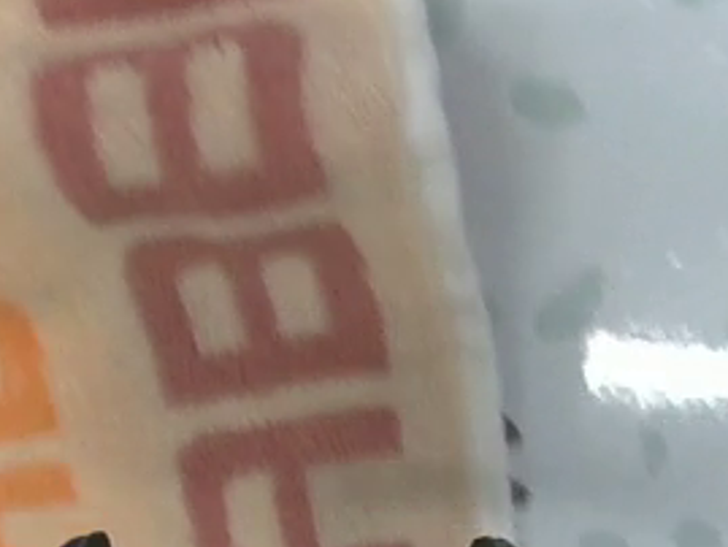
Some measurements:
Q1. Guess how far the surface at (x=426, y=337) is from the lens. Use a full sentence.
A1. The surface at (x=426, y=337) appears at a camera distance of 7.3 in.

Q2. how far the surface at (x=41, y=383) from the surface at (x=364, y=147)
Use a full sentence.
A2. The direct distance between the surface at (x=41, y=383) and the surface at (x=364, y=147) works out to 2.9 in.

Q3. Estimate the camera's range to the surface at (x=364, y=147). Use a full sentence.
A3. The distance from the camera to the surface at (x=364, y=147) is 7.1 in.

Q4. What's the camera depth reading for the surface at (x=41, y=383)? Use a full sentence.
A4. The image puts the surface at (x=41, y=383) at a depth of 7.6 in.

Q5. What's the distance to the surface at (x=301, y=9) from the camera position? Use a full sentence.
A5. In camera coordinates, the surface at (x=301, y=9) has a depth of 6.9 in.

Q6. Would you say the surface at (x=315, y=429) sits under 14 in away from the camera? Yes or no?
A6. Yes.

